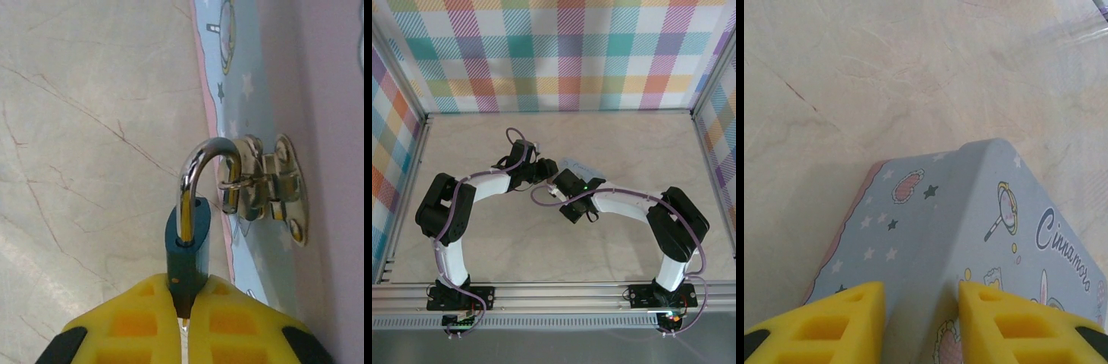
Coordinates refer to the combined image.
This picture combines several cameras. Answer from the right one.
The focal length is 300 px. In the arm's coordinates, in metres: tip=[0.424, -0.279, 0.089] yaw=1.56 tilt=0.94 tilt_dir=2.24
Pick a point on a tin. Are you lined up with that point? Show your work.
Tin: pixel (968, 214)
Going straight down, the gripper lands at: (920, 297)
Gap right in the image ~ 0.014 m
Gap up in the image ~ 0.026 m
Image right, in the arm's axes = (cos(yaw), sin(yaw)) = (cos(1.56), sin(1.56)) = (0.011, 1.000)
Image up, in the arm's axes = (-sin(yaw), cos(yaw)) = (-1.000, 0.011)
Move = gap right * image right + gap up * image up = 0.014 * (0.011, 1.000) + 0.026 * (-1.000, 0.011) = (-0.026, 0.014) m
Target = tip + move = (0.424, -0.279) + (-0.026, 0.014) = (0.398, -0.265) m
Distance to move = sqrt((-0.026)**2 + 0.014**2) = 0.030 m
Lined up (within 0.02 m)? 0.030 >= 0.02, so no
